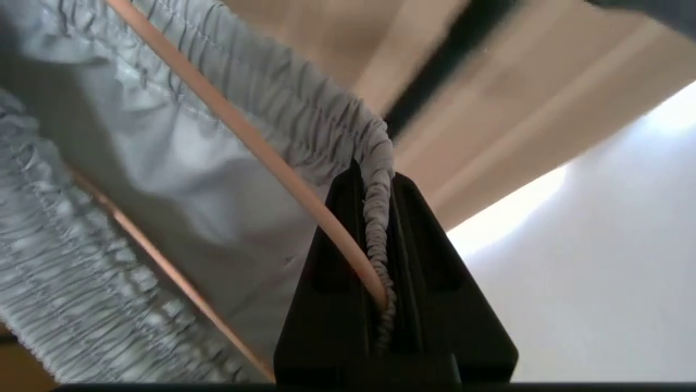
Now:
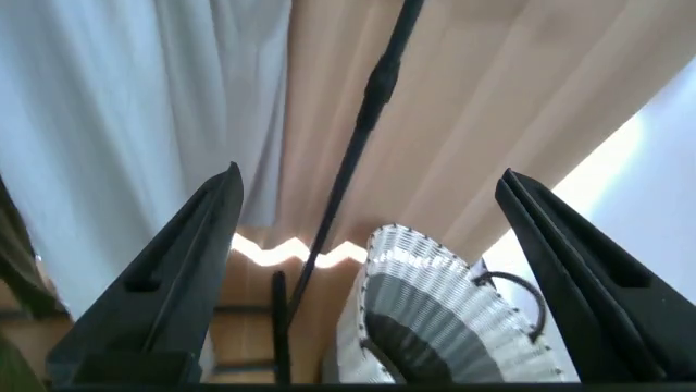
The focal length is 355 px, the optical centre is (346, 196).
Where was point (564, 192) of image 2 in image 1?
[495, 215]
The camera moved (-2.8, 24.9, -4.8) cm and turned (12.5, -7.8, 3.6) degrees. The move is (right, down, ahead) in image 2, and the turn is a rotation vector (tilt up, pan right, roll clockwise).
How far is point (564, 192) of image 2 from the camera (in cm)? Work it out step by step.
Match in image 1: (495, 215)
Lens distortion: small
Corrected for the turn = (495, 215) rotated by (-12.5, 7.8, -3.6) degrees = (566, 287)
Shift in y = 287 - 192 = 95 px
Pixels from centre = 287 - 196 = 91 px
Depth = (focal length * move down - pixels from centre * move ahead) / shift = (355 * 24.9 - 91 * (-4.8)) / 95 = (8839.5 - (-436.8)) / 95 = 9276.3 / 95 = 97.6 cm
